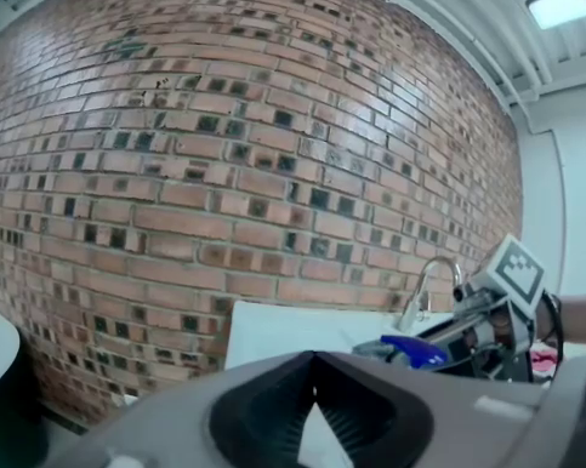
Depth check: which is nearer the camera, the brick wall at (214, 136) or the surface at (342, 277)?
the brick wall at (214, 136)
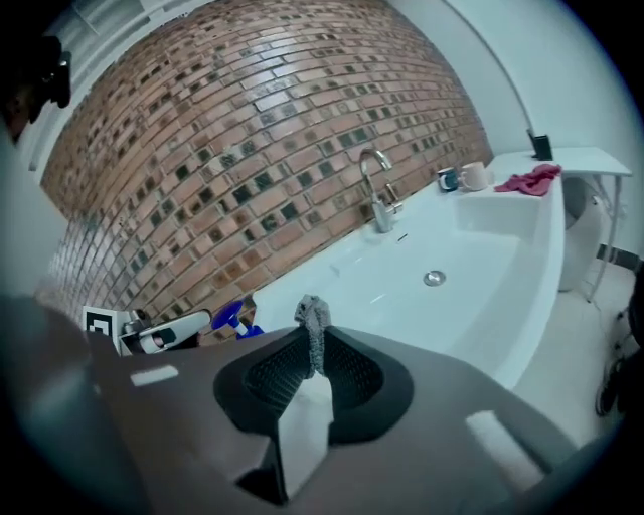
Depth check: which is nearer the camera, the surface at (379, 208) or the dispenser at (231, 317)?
the dispenser at (231, 317)
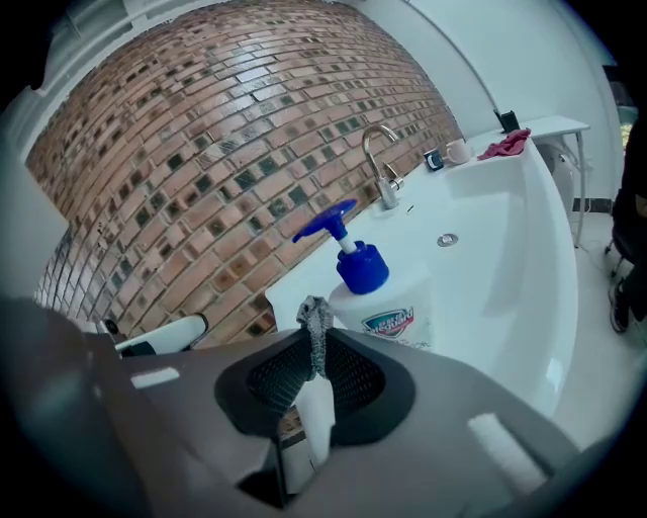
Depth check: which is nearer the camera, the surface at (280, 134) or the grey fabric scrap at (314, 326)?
the grey fabric scrap at (314, 326)
